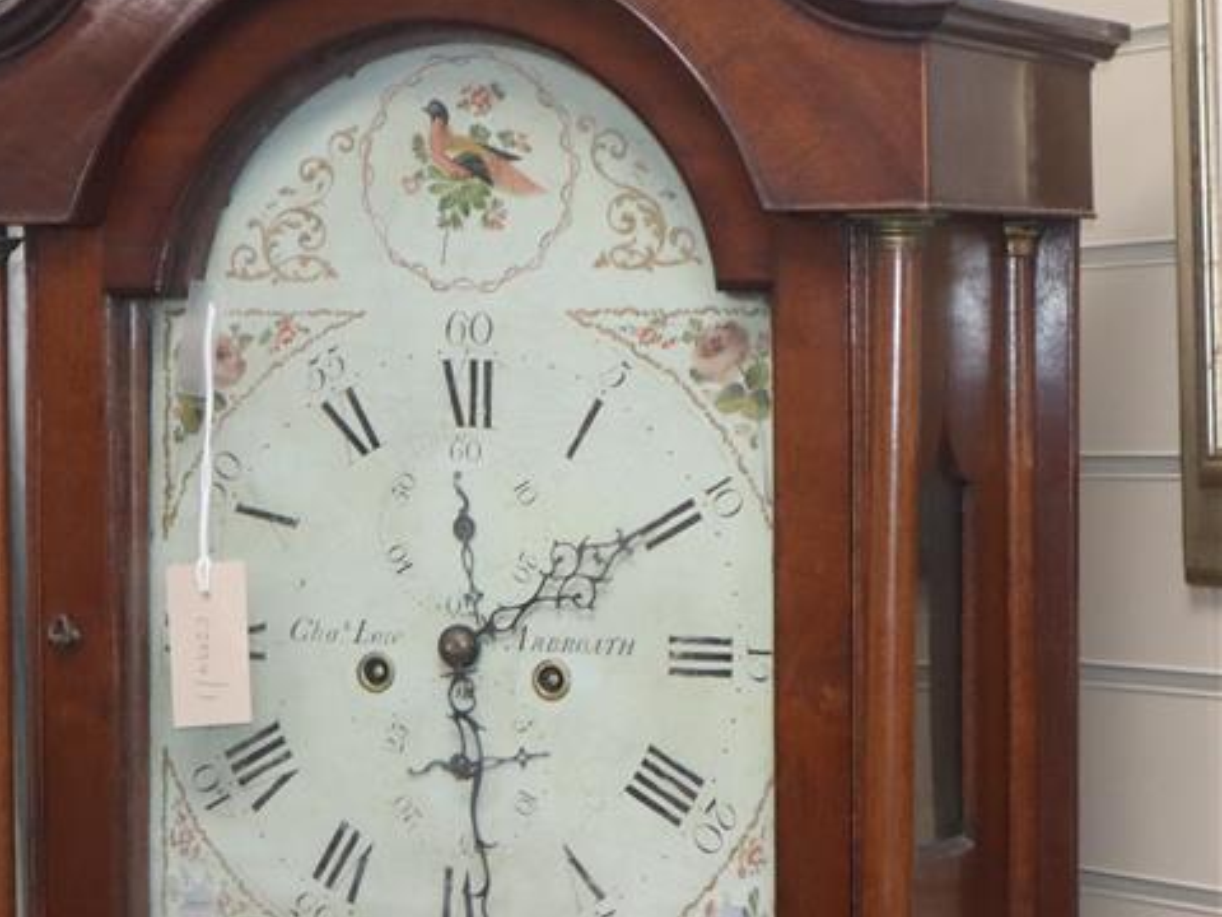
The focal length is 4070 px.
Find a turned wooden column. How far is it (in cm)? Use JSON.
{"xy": [884, 676], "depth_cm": 190.5}
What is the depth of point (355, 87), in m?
2.030
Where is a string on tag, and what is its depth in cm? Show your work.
Position in the image: (207, 452)
Edges: (202, 594), (210, 299)
Size in pixels = √((210 - 202)² + (594 - 299)²) = 295 px
Real size ≈ 15.0 cm
Depth = focal length × real size / size in pixels = 4070 × 15.0 / 295 = 206.9 cm
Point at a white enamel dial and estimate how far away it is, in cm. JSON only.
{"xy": [479, 564], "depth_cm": 200.9}
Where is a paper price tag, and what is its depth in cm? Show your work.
Position in the image: (210, 645)
Edges: (210, 566), (212, 724)
Size in pixels = √((212 - 210)² + (724 - 566)²) = 158 px
Real size ≈ 7.9 cm
Depth = focal length × real size / size in pixels = 4070 × 7.9 / 158 = 203.5 cm
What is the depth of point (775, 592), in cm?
194.3
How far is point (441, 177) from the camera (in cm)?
201.8
